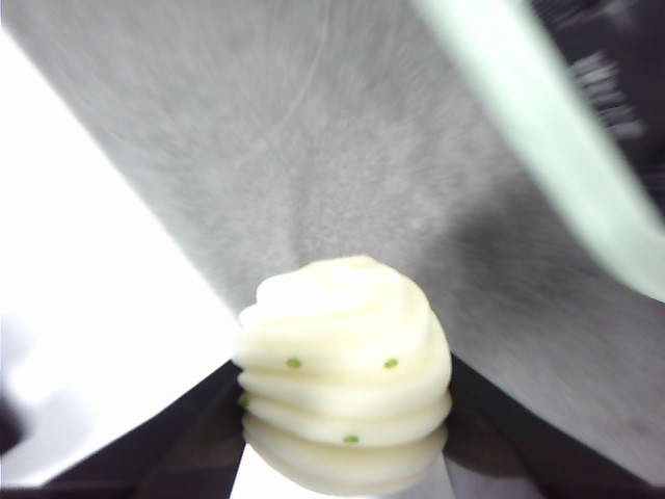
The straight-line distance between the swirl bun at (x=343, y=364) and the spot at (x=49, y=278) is 20.8 cm.
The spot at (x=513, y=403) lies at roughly 9.0 cm from the camera.
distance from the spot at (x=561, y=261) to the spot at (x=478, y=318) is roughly 4.6 cm
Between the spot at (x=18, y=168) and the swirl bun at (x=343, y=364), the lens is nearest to the swirl bun at (x=343, y=364).
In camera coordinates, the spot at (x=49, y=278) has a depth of 23.3 cm.
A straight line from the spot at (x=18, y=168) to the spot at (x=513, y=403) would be 24.3 cm long.
